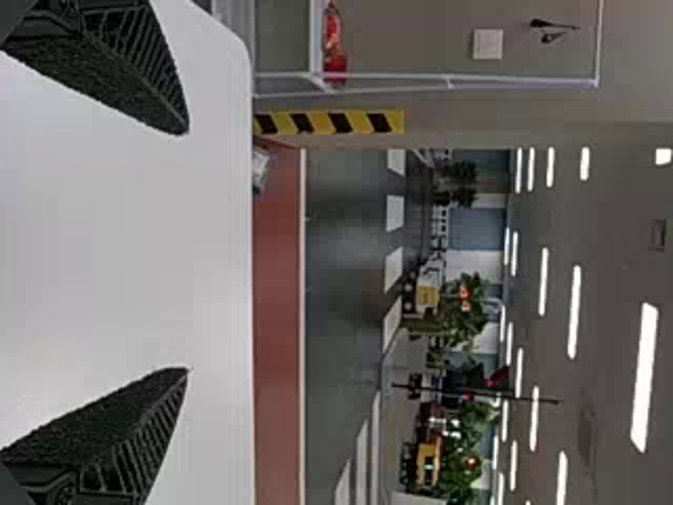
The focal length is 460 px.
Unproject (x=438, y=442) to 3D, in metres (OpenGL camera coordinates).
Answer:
(1.945, -3.624, -8.528)

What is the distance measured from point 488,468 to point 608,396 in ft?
18.903

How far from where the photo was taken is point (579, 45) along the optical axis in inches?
73.39

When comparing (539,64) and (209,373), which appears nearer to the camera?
(209,373)

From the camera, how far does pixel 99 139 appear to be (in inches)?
14.96

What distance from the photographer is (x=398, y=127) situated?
2137 millimetres

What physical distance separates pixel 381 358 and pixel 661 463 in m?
4.008

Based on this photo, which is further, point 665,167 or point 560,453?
point 560,453

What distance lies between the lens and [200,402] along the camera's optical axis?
52.0 centimetres

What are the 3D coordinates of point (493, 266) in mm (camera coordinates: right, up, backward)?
(4352, -381, -12352)

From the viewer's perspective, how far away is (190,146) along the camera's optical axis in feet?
1.608

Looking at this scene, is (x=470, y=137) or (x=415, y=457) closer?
(x=470, y=137)

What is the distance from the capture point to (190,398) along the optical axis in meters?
0.501

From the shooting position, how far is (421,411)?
29.839ft

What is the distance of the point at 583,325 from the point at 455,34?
500.1cm

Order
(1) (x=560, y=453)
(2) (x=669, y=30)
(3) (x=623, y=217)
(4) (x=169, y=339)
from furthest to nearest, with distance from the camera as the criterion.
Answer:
1. (1) (x=560, y=453)
2. (3) (x=623, y=217)
3. (2) (x=669, y=30)
4. (4) (x=169, y=339)

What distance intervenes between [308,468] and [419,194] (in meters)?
8.316

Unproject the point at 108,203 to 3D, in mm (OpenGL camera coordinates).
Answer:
(-188, 41, -390)

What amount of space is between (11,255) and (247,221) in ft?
1.023

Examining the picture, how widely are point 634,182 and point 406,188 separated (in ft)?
16.539

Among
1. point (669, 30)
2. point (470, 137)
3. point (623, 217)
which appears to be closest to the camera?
point (669, 30)

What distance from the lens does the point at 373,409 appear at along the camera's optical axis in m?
6.221

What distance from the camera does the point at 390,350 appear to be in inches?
291.37
